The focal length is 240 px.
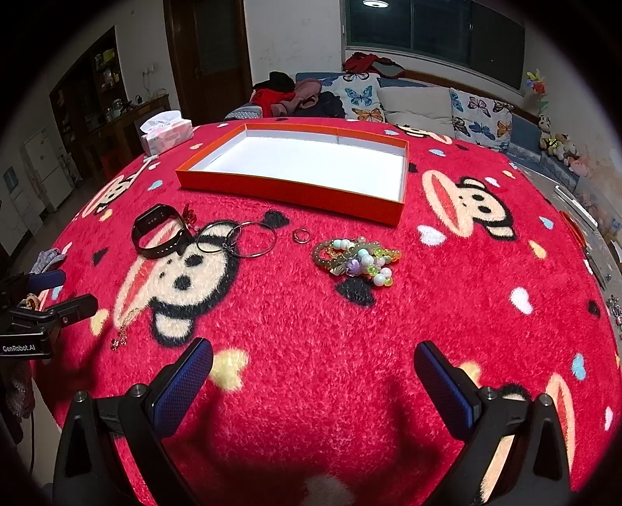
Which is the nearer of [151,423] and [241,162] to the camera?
[151,423]

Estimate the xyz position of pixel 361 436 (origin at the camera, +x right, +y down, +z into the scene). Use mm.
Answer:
(29, 98, 112)

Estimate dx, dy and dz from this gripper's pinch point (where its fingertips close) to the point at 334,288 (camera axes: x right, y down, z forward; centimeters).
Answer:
(1.6, -2.1, 5.4)

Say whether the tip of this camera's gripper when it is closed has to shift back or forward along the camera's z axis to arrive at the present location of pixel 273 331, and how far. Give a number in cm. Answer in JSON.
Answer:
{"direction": "forward", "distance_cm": 3.2}

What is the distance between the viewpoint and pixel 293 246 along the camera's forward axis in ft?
0.709

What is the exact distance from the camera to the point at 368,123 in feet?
1.494

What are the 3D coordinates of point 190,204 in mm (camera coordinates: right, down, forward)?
(-157, -83, 271)

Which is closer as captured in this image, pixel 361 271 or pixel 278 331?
pixel 278 331

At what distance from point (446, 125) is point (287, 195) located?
180.6 centimetres

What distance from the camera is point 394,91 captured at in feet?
4.308

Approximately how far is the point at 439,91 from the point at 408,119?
0.406 meters

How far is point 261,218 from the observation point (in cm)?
24.4

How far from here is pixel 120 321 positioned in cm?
16.4

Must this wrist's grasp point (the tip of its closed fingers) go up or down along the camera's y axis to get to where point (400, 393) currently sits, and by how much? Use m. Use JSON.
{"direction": "down", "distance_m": 0.042}

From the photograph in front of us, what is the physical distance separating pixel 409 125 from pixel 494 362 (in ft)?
5.323

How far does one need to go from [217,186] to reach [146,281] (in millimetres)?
146

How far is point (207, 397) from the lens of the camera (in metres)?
0.129

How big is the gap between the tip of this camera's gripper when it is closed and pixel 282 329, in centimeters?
4.0

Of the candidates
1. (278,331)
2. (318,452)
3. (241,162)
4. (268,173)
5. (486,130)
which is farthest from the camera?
(486,130)

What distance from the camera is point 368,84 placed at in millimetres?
1326

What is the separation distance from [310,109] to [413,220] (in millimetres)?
1454

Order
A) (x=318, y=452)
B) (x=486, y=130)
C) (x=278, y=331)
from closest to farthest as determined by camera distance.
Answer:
(x=318, y=452), (x=278, y=331), (x=486, y=130)

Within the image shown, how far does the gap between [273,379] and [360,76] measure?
1934mm

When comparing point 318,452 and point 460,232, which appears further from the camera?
point 460,232

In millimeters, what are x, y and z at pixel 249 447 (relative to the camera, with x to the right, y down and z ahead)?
(-37, 107, 109)

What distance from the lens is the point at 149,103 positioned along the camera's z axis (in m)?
1.497

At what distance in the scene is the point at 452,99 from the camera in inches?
48.45
